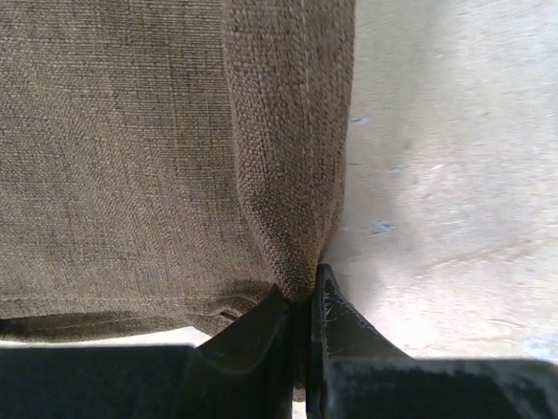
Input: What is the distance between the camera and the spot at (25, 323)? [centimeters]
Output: 18.4
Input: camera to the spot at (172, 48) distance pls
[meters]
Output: 0.125
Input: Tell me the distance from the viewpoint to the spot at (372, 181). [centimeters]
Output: 13.8
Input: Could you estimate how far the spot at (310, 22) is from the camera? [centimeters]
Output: 9.8
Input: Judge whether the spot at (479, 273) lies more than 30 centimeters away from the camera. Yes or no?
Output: No.
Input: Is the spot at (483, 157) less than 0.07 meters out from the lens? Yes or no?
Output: No.
